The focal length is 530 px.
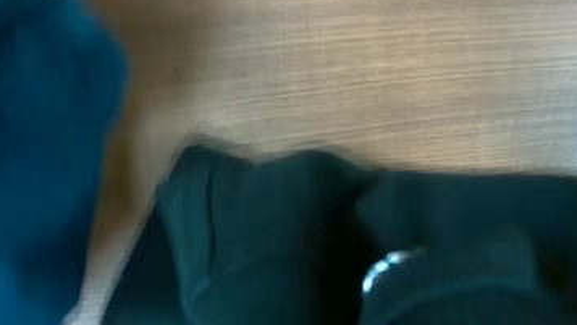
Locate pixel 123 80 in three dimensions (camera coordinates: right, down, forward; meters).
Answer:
(-0.052, -0.026, 0.184)

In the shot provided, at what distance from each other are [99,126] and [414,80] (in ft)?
0.408

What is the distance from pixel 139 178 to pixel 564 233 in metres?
0.185

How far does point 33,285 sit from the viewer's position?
178mm

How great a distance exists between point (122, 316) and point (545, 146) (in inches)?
7.71

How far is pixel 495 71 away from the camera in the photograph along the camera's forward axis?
0.735 ft

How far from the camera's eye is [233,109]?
0.227 m

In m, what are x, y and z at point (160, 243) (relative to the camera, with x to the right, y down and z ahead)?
(-0.050, 0.033, 0.221)

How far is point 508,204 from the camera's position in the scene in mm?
221

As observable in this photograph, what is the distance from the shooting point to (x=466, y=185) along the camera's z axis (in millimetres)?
224

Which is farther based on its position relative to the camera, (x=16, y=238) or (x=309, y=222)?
(x=309, y=222)

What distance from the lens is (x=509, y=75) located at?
224 mm

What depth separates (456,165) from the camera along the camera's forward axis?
0.225 m

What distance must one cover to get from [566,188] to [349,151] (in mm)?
101

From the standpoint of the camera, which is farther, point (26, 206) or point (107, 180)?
point (107, 180)

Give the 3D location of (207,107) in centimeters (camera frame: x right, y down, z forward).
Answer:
(-3.2, -2.2, 22.7)

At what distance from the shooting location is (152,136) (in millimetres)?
228

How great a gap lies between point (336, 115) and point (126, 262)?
105 mm

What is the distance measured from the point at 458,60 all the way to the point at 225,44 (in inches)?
3.89

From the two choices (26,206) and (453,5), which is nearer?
(26,206)

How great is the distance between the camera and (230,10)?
0.744ft
